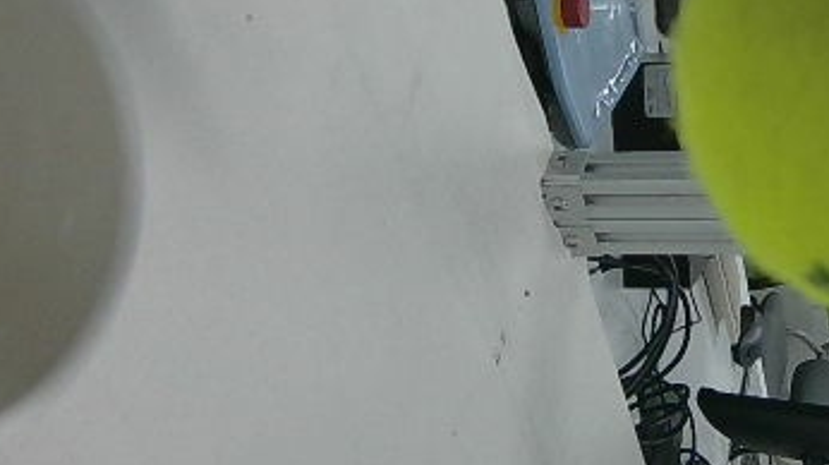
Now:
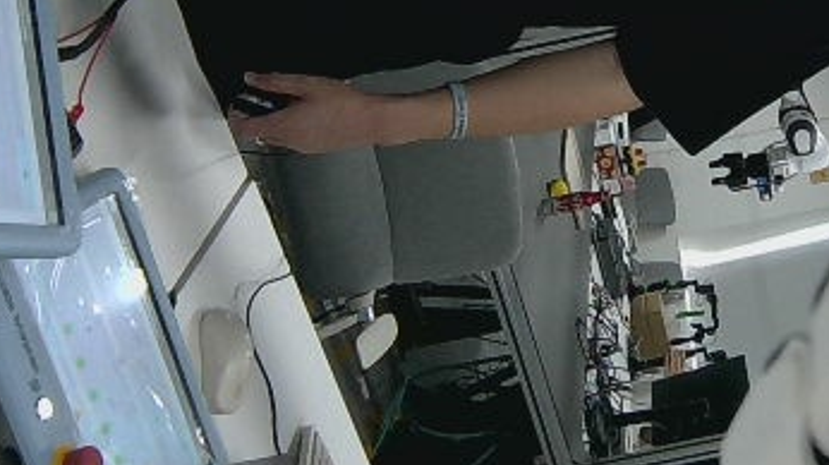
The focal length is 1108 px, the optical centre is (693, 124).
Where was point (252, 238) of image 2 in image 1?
out of view
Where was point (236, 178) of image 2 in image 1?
out of view
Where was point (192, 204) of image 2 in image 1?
out of view
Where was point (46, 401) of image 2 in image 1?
out of view
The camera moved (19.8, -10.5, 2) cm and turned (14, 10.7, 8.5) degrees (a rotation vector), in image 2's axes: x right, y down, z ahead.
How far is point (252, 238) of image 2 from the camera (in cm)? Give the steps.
In image 1: out of view, so can't triangulate
Depth by eye ≈ 108.4 cm
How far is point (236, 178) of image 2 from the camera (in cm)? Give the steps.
In image 1: out of view, so can't triangulate
Depth by eye ≈ 106.6 cm
